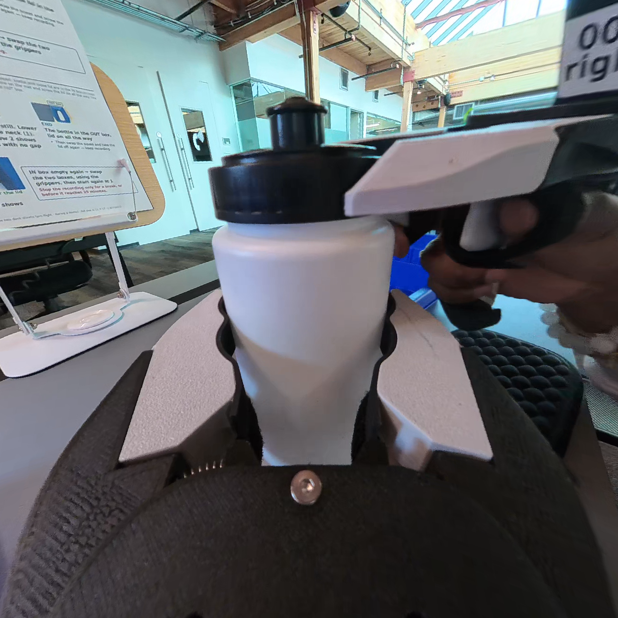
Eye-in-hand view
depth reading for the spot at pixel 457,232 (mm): 97
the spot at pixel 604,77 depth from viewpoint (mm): 118
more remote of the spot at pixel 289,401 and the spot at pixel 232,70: spot at pixel 232,70
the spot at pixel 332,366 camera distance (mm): 94
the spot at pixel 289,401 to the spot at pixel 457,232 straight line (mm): 91
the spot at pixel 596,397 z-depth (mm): 317
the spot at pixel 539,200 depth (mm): 87
